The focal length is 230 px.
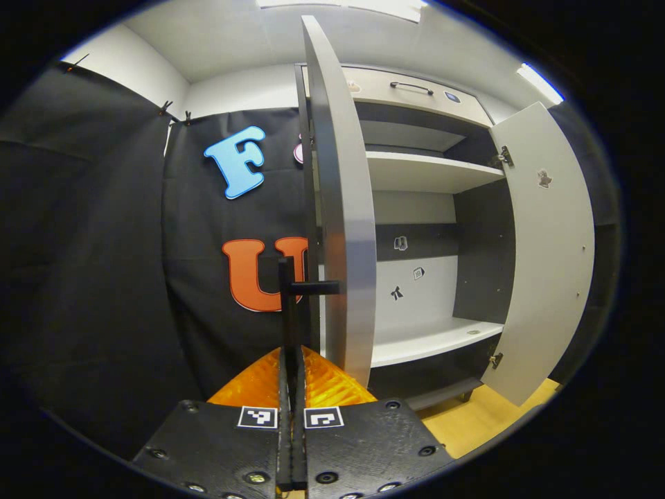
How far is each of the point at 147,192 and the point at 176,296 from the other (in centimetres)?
46.4

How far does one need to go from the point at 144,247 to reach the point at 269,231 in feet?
1.49

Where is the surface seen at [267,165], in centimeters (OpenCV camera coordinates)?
(-23.2, -35.8, 75.0)

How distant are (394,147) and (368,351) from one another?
0.69 metres

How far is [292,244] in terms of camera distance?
2.461ft

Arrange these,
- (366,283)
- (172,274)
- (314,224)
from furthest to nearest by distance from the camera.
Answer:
(172,274) → (314,224) → (366,283)

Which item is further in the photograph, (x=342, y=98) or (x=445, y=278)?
(x=445, y=278)

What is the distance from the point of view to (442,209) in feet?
2.12

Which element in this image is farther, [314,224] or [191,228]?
[191,228]

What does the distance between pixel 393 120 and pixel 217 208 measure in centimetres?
66.1

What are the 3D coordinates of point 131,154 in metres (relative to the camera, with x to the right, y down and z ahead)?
(-0.669, -0.388, 0.459)

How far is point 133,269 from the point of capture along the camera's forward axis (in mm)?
492

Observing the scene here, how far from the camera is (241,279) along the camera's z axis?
2.352 feet

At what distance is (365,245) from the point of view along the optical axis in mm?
119

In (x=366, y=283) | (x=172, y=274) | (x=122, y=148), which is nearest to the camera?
(x=366, y=283)

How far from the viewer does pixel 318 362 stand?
0.385 ft

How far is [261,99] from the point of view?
0.92 meters

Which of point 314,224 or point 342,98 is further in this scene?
point 314,224

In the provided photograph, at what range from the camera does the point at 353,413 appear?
6.2 centimetres

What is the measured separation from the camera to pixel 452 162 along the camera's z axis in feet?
1.24

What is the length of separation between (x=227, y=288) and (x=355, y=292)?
71.9 cm

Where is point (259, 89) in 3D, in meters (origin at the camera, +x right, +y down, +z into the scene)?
(-0.364, -1.058, 0.913)

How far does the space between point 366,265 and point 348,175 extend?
0.190ft
